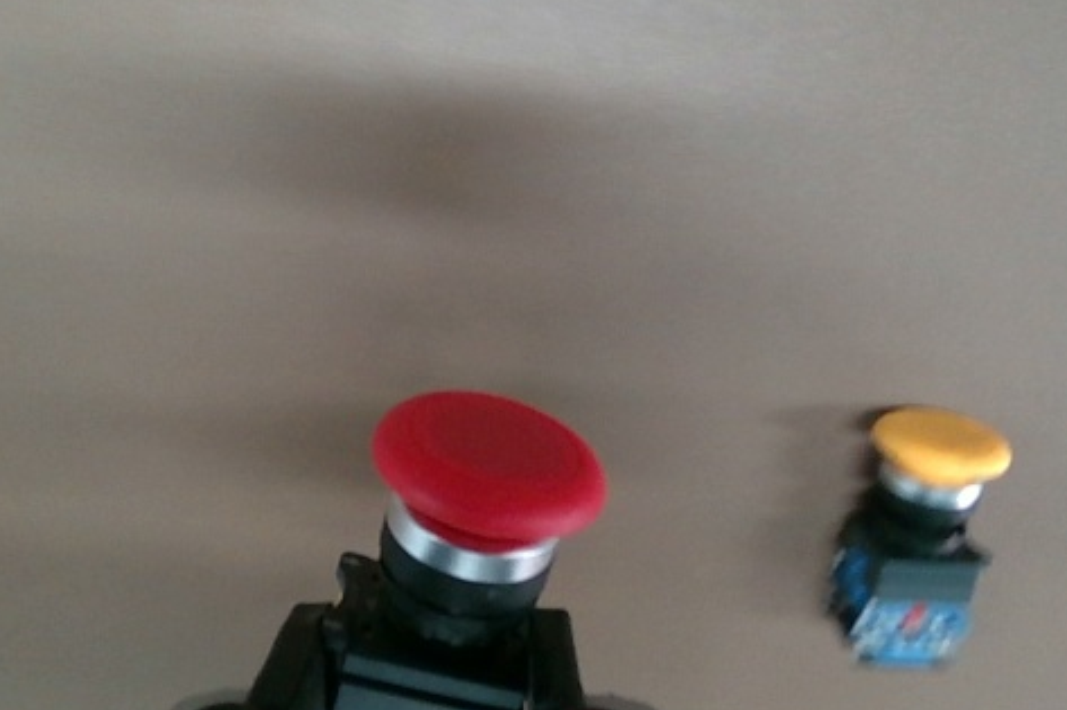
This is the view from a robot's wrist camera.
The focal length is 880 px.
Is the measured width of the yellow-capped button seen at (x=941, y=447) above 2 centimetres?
Yes
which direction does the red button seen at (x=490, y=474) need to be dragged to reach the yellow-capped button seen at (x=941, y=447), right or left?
Right
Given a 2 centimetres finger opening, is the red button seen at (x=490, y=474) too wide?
Yes
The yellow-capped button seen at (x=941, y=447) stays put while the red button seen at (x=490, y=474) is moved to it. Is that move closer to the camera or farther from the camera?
Farther
